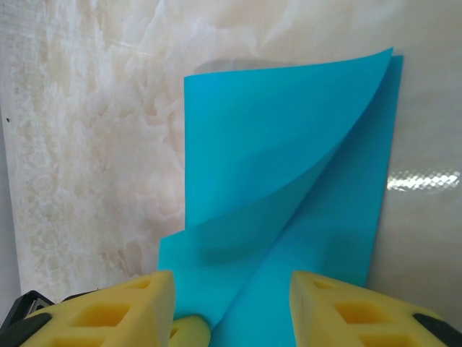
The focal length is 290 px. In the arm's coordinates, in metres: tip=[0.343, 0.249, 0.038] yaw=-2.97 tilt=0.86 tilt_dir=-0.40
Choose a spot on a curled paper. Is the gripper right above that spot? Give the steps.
Curled paper: at (289, 167)
Spot straight below the gripper: (277, 265)
Gap right in the picture ≈ 0.007 m
Gap up in the picture ≈ 0.038 m
Picture right, in the arm's axes = (cos(yaw), sin(yaw)) = (cos(-2.97), sin(-2.97)) = (-0.985, -0.171)
Picture up, in the arm's axes = (-sin(yaw), cos(yaw)) = (0.171, -0.985)
Move = gap right · picture right + gap up · picture up = 0.007 · (-0.985, -0.171) + 0.038 · (0.171, -0.985) = (0.000, -0.039) m
New position = tip + move = (0.343, 0.249) + (0.000, -0.039) = (0.343, 0.210) m
Length of the move = √(0.000² + (-0.039)²) = 0.039 m
Lined up (within 0.02 m)? 0.039 ≥ 0.02, so no
